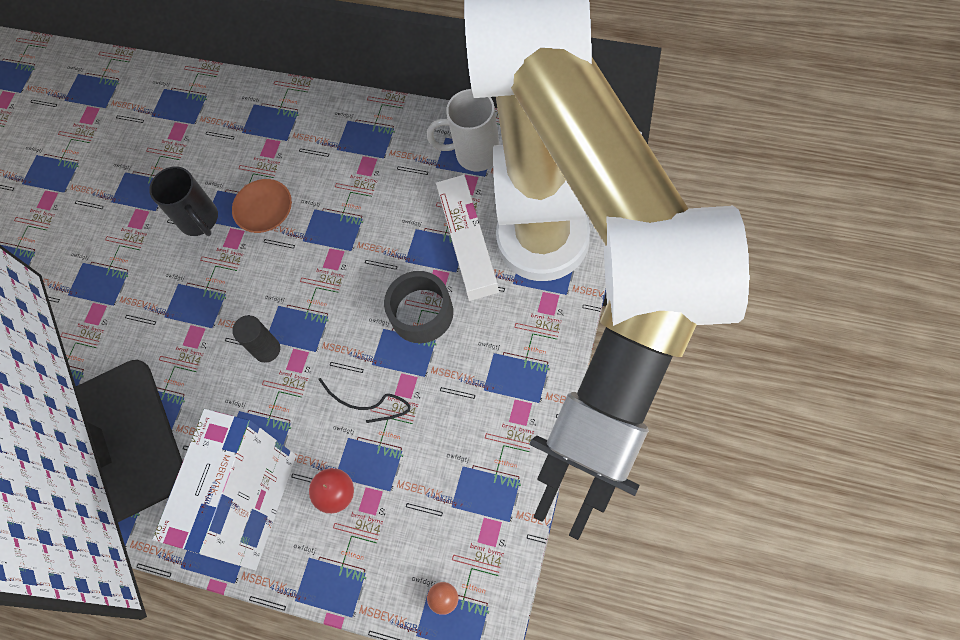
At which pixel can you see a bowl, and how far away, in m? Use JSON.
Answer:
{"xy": [261, 205], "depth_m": 1.360}

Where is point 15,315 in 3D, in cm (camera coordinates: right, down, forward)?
(-60.4, -0.6, 111.8)

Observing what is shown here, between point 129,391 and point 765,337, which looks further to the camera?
point 765,337

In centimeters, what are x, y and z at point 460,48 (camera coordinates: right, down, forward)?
(-2.9, -40.1, 127.1)

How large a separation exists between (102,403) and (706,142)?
1.55 meters

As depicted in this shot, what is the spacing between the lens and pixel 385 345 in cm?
125.4

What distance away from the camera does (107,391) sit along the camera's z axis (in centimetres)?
126.0

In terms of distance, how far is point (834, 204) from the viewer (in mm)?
2059

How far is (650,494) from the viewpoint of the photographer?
6.070ft

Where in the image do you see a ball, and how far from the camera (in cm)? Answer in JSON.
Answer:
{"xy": [442, 598], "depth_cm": 107.6}

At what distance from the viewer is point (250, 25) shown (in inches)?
53.42

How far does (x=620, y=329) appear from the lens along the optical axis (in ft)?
2.48

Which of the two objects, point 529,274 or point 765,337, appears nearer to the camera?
point 529,274

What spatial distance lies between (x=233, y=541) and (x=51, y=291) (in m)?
0.56

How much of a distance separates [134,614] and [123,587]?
35 millimetres

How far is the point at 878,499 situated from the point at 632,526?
514 millimetres

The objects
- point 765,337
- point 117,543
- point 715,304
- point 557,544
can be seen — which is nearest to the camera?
point 715,304

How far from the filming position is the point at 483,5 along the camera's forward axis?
0.79m

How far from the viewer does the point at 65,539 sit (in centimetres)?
96.6
